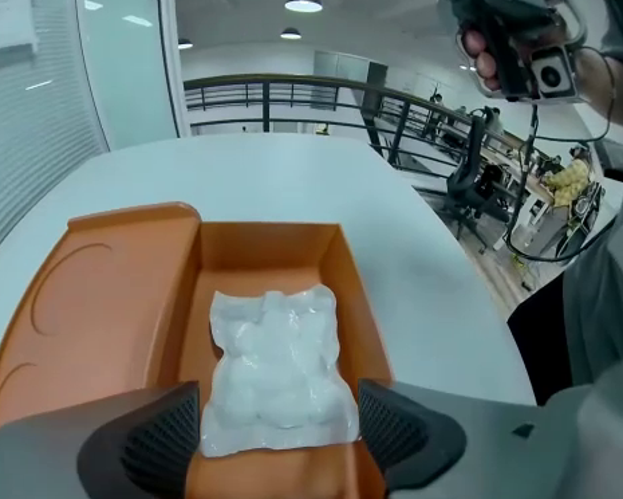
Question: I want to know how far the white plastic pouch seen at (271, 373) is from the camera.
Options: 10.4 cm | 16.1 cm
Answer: 10.4 cm

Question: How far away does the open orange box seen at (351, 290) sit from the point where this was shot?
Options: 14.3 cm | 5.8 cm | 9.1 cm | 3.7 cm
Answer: 14.3 cm

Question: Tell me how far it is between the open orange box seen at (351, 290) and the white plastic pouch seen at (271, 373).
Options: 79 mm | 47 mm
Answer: 79 mm

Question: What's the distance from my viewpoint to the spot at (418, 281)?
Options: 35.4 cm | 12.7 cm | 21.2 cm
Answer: 21.2 cm

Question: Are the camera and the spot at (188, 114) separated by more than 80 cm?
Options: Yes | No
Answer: Yes

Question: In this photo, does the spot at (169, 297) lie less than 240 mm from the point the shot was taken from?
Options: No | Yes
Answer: Yes

